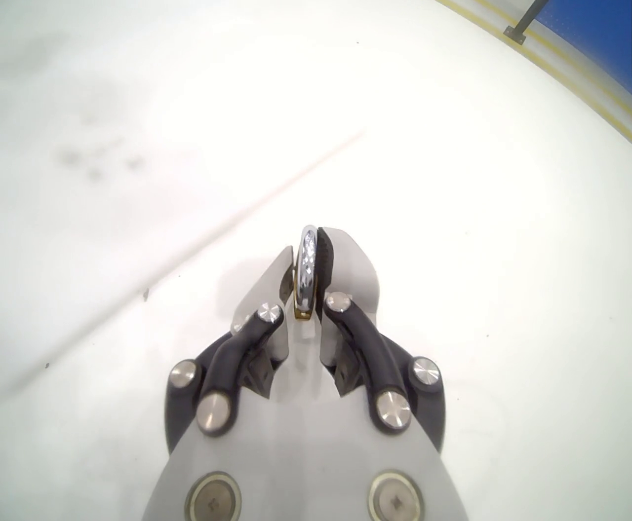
farther from lens, pixel (x=142, y=190) or pixel (x=80, y=62): pixel (x=80, y=62)
farther from camera (pixel (x=215, y=317) vs pixel (x=504, y=282)): pixel (x=504, y=282)
d(pixel (x=99, y=327), pixel (x=504, y=282)) (centimeters): 27
